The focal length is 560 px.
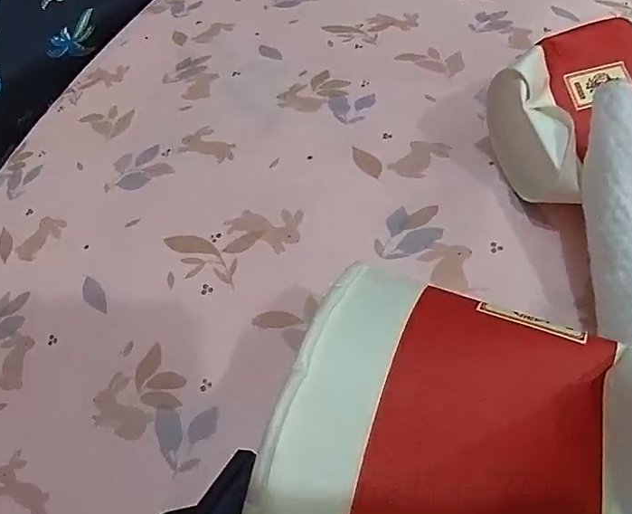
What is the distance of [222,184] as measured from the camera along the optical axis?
0.225m

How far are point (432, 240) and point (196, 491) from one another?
0.378ft

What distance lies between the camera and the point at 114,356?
185mm

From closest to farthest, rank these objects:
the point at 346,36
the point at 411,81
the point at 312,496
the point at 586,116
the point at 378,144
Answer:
1. the point at 312,496
2. the point at 586,116
3. the point at 378,144
4. the point at 411,81
5. the point at 346,36

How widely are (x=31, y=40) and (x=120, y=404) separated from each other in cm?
34.4

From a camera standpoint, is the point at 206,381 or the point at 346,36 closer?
the point at 206,381

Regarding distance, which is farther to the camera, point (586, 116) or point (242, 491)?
point (586, 116)

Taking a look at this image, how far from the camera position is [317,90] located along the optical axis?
0.837 feet

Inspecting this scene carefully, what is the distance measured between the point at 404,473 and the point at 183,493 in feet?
0.277

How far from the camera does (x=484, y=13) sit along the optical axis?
28.2cm

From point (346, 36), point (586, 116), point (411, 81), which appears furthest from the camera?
point (346, 36)

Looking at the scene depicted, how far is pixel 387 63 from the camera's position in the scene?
261mm

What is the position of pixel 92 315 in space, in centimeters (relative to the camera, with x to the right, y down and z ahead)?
(-8.5, 2.0, 19.6)

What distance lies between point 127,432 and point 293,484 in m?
0.089

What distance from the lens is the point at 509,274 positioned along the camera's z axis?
180 millimetres

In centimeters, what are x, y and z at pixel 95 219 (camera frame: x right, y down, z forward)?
(-9.5, -1.7, 22.5)

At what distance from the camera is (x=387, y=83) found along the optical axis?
0.824 feet

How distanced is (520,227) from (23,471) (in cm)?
19.8

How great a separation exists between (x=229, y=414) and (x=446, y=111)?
0.154 metres

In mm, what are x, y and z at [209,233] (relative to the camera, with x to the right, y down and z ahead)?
(-41, -9, 210)

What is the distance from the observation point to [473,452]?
0.099 metres

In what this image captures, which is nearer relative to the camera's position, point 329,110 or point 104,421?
point 104,421

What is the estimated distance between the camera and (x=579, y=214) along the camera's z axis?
19.1cm
